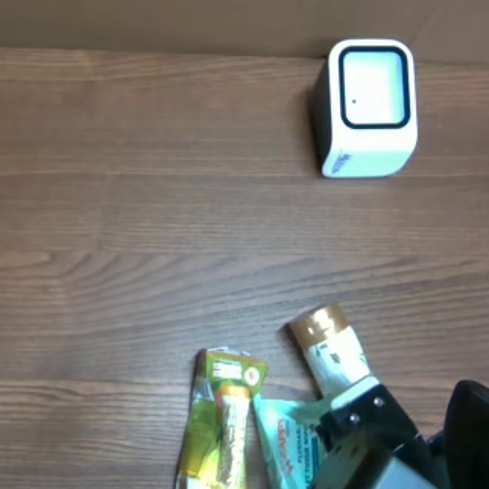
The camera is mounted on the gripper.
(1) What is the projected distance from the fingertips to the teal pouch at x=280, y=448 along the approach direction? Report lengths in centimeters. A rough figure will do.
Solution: 22cm
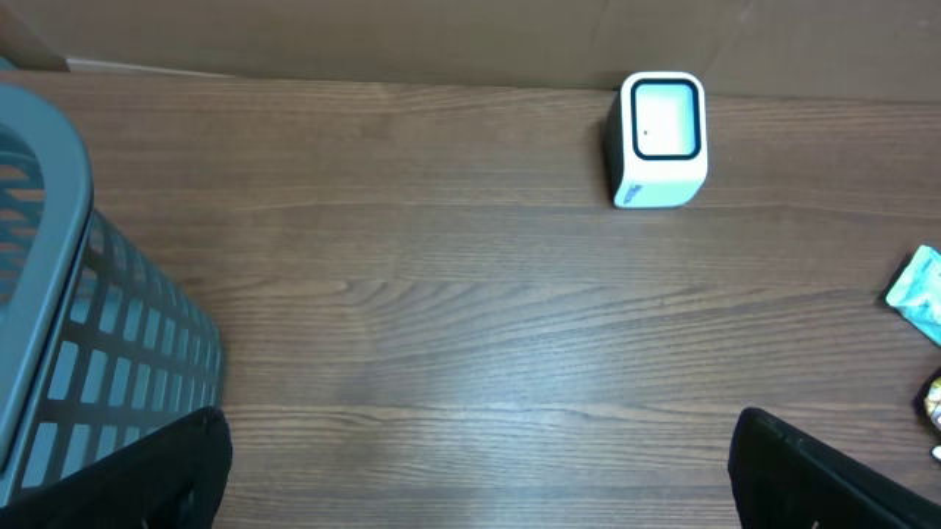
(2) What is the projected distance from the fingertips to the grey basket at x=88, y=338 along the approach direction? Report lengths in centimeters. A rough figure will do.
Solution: 13cm
